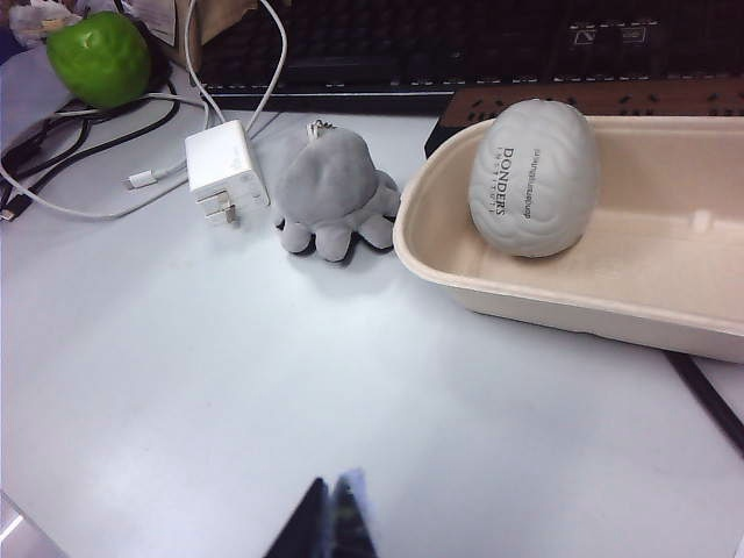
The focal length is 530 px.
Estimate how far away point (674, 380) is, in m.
0.224
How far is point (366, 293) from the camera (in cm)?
29.1
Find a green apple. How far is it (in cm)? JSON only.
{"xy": [99, 55], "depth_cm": 44.4}
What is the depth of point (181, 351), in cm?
29.2
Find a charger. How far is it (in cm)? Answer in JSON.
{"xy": [226, 185], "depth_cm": 34.1}
